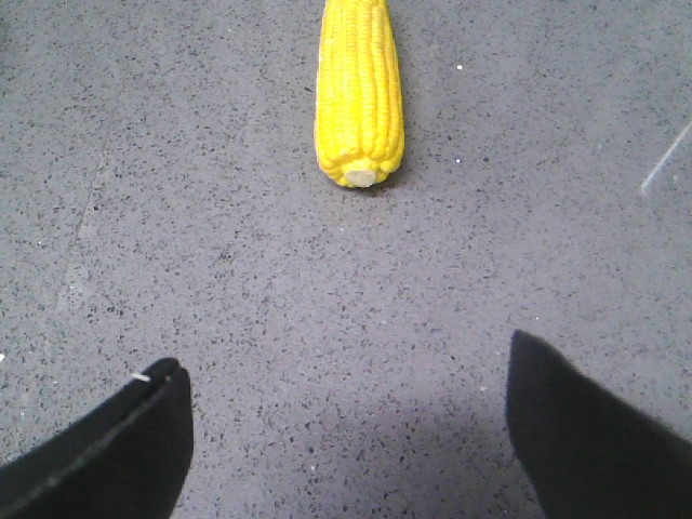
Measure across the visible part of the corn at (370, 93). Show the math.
Actual size ≈ 4.9 cm
Edge pixels: (317, 93), (400, 93)
Size in the image = 400 - 317 = 83 px
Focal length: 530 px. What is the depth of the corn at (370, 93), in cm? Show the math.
Depth = focal length · actual size / size in the image = 530 · 4.9 / 83 = 31.3 cm
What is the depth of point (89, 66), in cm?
36.7
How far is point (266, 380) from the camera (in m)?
0.26
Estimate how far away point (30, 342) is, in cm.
27.2
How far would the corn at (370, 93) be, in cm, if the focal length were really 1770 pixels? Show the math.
Depth = focal length · actual size / size in the image = 1770 · 4.9 / 83 = 104.5 cm
